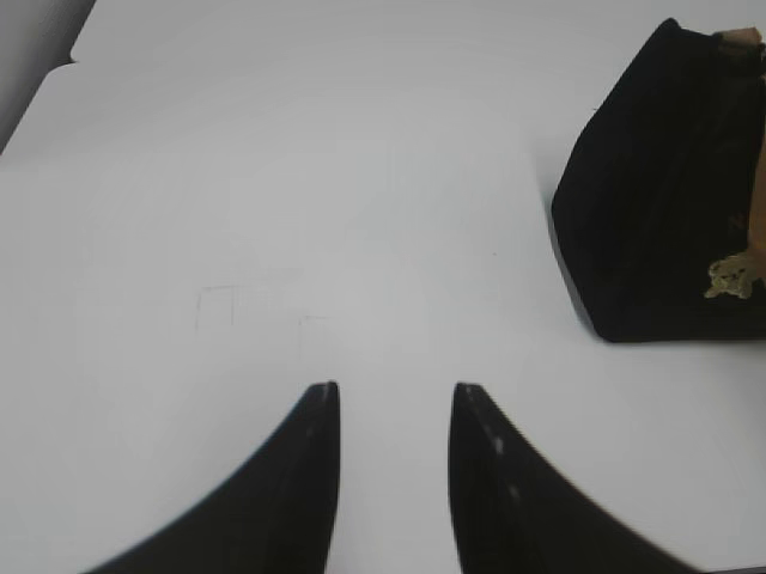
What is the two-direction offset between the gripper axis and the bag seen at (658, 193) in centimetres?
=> 12.6 to the right; 0.9 up
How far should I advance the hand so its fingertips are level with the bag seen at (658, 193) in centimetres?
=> 17.6
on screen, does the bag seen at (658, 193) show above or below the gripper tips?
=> above
